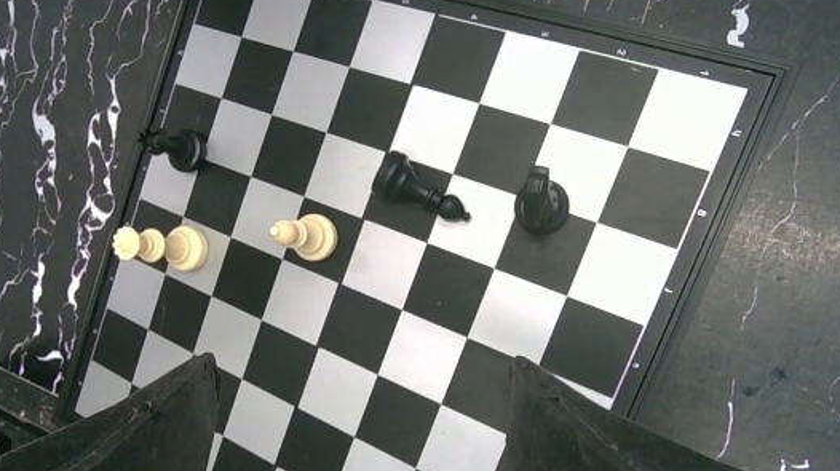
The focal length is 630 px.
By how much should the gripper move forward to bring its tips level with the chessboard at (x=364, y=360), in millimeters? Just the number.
101
